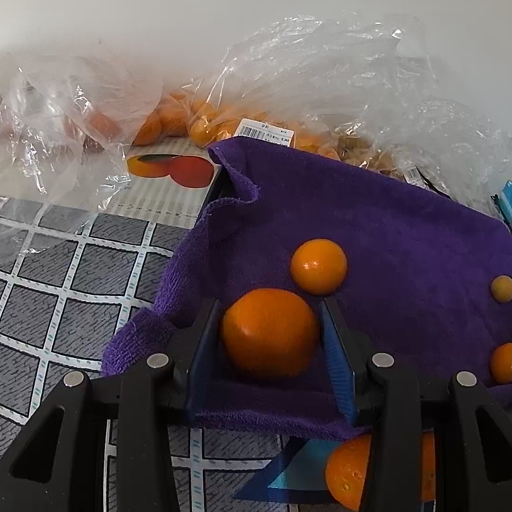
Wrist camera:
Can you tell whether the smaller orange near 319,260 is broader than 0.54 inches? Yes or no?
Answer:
yes
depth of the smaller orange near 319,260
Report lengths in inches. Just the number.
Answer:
6
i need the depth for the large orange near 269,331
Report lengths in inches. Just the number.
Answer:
4
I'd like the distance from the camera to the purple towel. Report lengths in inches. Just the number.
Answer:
9
